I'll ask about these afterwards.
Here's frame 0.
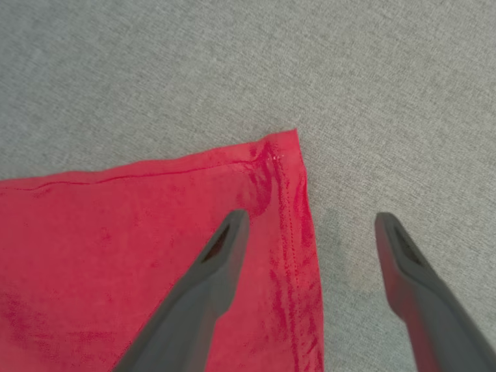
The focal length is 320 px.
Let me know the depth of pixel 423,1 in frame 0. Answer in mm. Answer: 177
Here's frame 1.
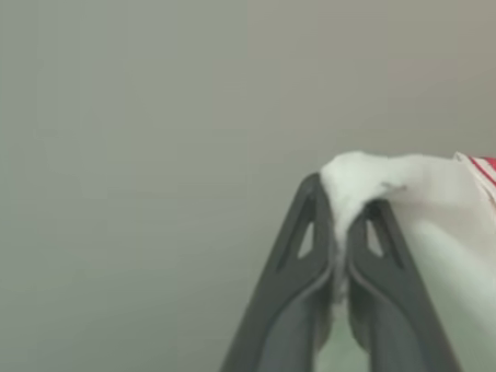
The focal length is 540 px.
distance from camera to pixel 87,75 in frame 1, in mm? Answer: 356
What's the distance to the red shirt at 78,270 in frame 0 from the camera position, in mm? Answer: 179
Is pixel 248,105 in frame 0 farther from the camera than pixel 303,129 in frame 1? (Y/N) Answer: N
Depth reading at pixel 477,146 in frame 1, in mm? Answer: 425
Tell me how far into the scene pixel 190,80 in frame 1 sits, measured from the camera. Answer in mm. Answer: 366
